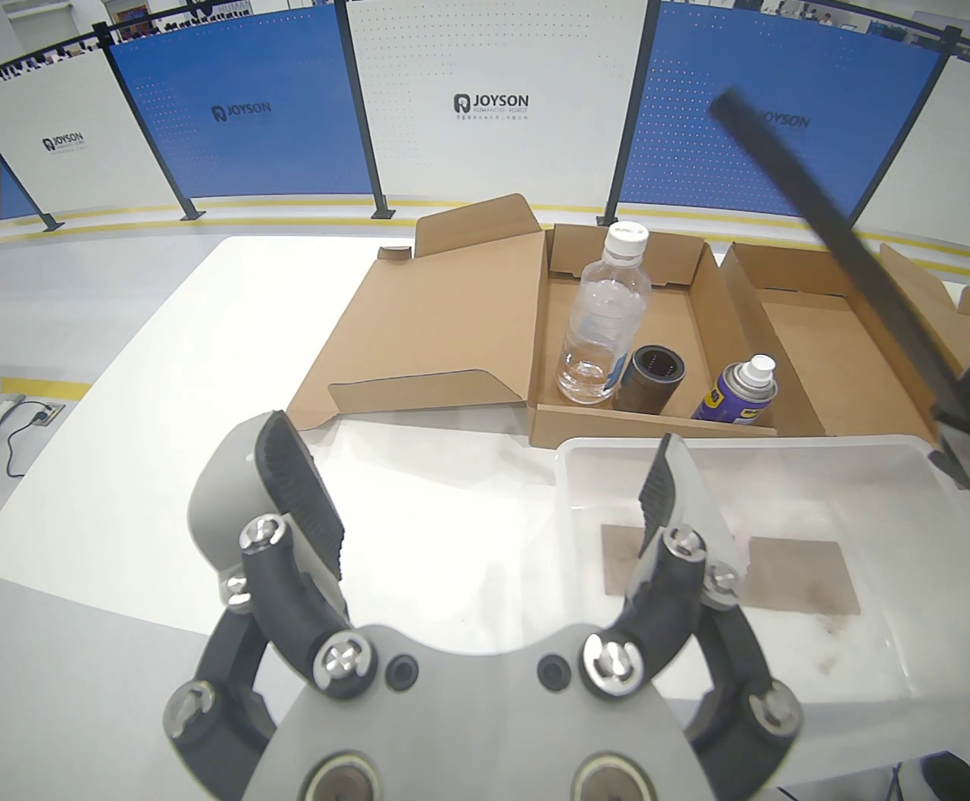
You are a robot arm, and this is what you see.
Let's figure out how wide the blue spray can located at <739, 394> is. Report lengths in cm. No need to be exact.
4 cm

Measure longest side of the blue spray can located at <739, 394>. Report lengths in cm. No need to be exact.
6 cm

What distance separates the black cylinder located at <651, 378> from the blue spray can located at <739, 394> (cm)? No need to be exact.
7 cm

